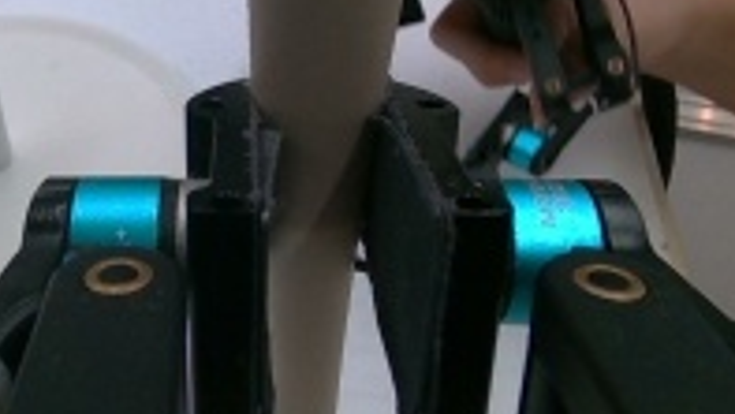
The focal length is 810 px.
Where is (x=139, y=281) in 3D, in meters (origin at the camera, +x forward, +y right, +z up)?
(0.067, -0.019, -0.006)

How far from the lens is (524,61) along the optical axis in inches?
14.28

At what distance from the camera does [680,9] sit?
37.4 centimetres

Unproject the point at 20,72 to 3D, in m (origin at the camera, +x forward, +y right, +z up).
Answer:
(0.386, -0.176, 0.067)

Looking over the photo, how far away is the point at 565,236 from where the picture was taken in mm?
83

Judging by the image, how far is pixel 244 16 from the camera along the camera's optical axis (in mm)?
453

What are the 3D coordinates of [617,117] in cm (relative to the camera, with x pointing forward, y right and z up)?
(45.9, 13.2, 5.0)

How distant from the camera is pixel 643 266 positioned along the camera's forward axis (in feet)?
0.253

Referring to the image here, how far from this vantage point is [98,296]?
6.5 centimetres

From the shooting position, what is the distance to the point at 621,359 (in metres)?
0.065

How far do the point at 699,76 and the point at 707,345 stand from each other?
36.5 centimetres

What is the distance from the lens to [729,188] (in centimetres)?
134.5

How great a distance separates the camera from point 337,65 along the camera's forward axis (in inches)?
3.40
